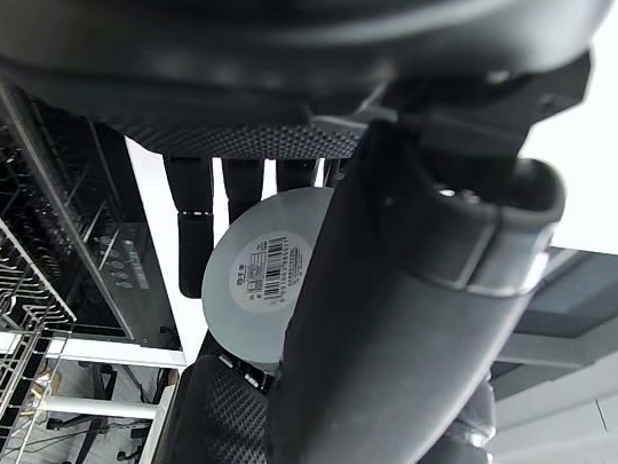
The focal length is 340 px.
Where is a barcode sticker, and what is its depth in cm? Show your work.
Position in the image: (268, 269)
Edge pixels: (254, 312), (280, 231)
Apparent span = √((280 - 254)² + (312 - 231)²) = 85 px
Real span ≈ 3.1 cm
Depth = focal length × real span / apparent span = 340 × 3.1 / 85 = 12.4 cm
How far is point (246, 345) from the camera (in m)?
0.123
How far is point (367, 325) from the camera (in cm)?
5.0
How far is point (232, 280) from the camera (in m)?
0.127
